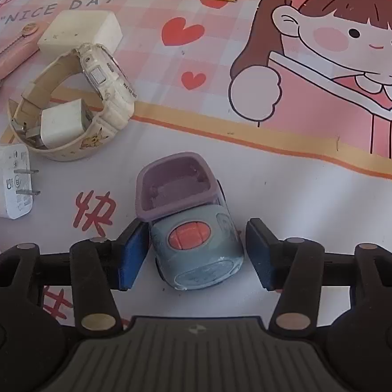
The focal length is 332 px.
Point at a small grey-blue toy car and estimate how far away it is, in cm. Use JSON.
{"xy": [193, 243], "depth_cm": 11.7}
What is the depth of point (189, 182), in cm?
13.7
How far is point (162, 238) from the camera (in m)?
0.120
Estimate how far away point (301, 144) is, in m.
0.191
